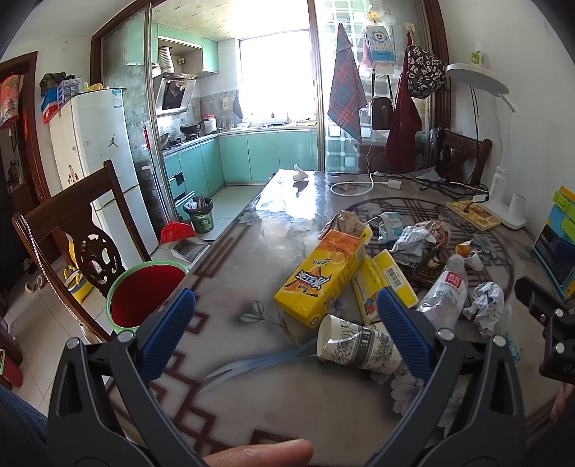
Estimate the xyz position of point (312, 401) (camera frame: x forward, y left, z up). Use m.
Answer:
(0.172, -0.026, -0.179)

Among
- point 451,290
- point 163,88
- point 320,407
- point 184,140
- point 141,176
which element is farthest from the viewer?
point 184,140

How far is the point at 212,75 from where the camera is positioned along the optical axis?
2730mm

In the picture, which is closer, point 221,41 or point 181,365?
point 181,365

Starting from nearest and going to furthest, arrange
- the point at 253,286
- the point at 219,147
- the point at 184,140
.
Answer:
the point at 253,286 → the point at 184,140 → the point at 219,147

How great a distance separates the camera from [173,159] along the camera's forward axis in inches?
76.01

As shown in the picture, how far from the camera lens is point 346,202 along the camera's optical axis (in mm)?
567

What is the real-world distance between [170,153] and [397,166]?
196.6 centimetres

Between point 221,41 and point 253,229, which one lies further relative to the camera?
point 221,41

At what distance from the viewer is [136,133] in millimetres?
1402

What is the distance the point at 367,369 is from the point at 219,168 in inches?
117.86

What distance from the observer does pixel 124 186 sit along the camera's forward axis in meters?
1.34

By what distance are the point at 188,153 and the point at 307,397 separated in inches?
97.05

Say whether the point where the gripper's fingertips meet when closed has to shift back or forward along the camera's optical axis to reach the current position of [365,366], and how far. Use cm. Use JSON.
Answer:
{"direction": "forward", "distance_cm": 5.2}

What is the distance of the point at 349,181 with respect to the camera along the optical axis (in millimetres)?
709

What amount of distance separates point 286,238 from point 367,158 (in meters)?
0.98

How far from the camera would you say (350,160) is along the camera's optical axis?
1.26 metres

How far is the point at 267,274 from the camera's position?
352mm

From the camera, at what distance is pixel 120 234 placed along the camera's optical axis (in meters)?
1.34

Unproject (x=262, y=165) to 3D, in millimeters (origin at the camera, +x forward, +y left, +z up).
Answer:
(2836, 319, 788)

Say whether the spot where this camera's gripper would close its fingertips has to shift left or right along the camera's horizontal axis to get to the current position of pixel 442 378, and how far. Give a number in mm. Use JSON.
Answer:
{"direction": "right", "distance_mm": 48}

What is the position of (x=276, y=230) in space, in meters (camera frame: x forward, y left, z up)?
(0.472, 0.021, -0.009)

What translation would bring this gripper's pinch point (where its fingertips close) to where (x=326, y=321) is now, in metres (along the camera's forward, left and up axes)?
(0.091, -0.044, -0.069)

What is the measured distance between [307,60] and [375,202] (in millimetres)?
2931

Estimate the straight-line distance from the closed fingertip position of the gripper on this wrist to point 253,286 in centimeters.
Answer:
21.4

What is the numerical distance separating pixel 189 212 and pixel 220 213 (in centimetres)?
49.8

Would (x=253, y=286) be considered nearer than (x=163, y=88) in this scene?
Yes
